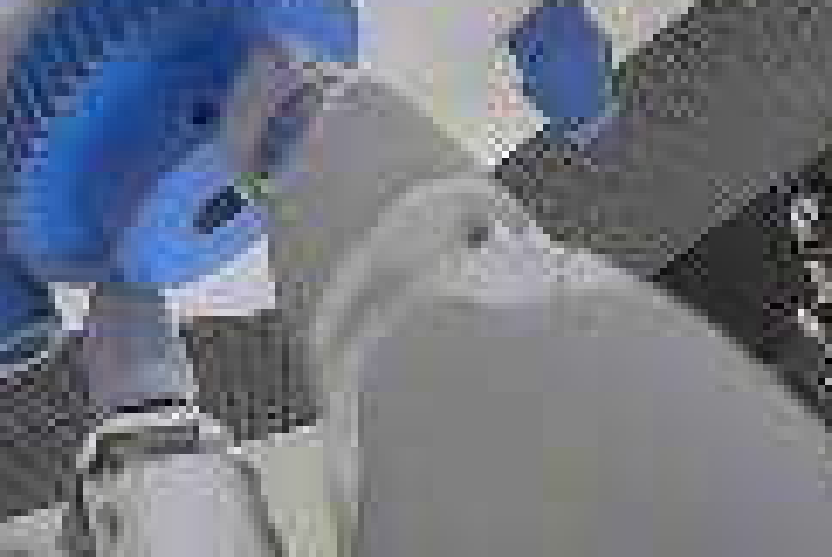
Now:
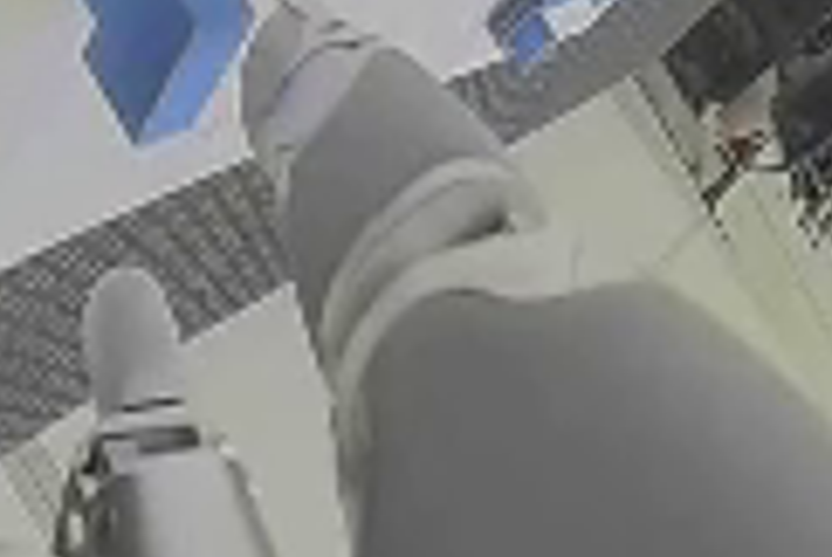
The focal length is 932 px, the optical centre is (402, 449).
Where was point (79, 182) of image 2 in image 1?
out of view
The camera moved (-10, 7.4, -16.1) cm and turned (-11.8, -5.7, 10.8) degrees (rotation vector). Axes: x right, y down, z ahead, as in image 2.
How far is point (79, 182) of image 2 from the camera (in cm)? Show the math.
In image 1: out of view, so can't triangulate
Estimated depth ≈ 19.3 cm
